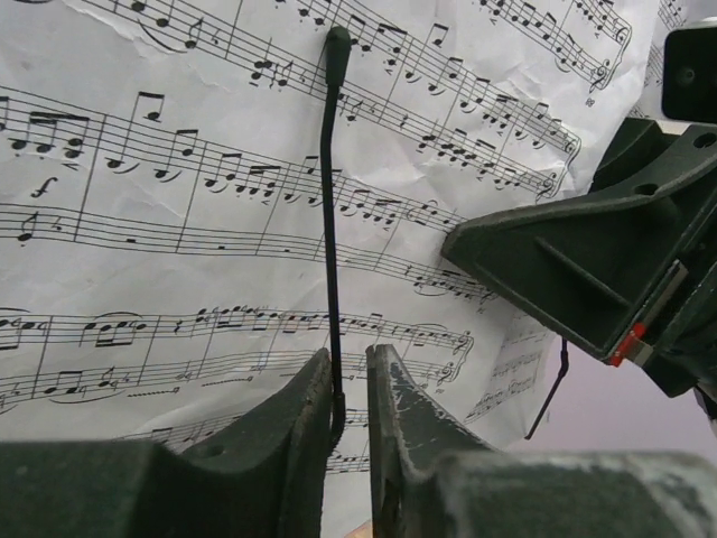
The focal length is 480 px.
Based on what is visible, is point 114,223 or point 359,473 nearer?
point 114,223

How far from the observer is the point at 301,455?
7.8cm

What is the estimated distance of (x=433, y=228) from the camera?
16.5 centimetres

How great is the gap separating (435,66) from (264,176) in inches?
2.35

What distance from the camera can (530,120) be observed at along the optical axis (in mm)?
163

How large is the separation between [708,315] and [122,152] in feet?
0.743

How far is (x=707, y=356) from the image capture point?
0.219 m

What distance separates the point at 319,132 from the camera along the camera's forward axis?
0.126m

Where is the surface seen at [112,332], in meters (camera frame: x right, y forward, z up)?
(-0.058, 0.117, -0.015)

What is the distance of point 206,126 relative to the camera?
0.108m

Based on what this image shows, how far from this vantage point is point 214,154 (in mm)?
112

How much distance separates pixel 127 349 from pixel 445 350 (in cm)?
12.4

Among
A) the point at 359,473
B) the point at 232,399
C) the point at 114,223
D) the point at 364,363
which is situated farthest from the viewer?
the point at 359,473

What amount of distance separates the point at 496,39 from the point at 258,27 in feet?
0.253

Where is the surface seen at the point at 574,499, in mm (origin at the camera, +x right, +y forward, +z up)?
(14, 30, -15)

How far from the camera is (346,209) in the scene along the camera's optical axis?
5.69 inches

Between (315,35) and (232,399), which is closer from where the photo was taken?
(315,35)

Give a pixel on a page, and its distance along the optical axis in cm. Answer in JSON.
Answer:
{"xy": [124, 168], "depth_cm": 10.1}
